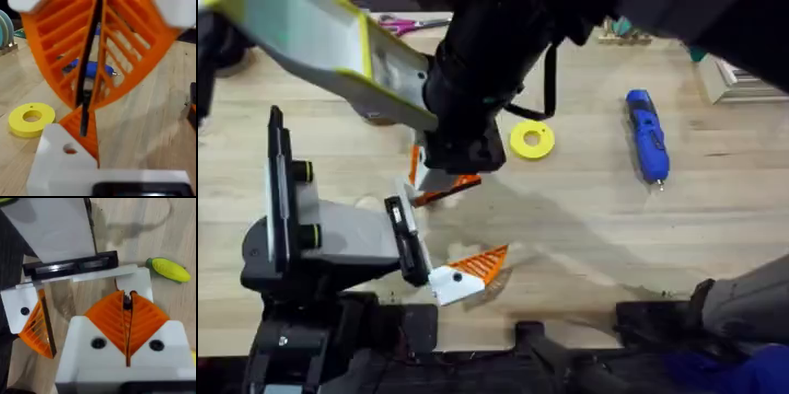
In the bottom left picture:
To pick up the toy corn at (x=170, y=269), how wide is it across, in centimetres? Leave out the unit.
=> 3.4
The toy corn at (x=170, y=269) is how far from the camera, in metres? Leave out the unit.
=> 0.380
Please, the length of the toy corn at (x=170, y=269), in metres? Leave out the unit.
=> 0.094
